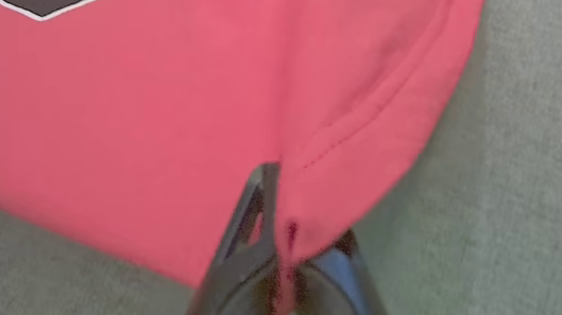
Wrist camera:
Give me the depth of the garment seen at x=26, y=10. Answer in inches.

Approx. 7.7 inches

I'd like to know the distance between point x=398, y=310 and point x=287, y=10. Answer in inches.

Approx. 4.5 inches

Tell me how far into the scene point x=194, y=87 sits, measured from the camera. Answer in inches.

Approx. 6.9 inches

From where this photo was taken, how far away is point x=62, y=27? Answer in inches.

Approx. 7.6 inches

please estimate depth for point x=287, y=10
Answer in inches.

Approx. 7.7 inches

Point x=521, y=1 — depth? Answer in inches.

Approx. 9.1 inches

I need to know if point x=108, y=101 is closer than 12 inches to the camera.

Yes

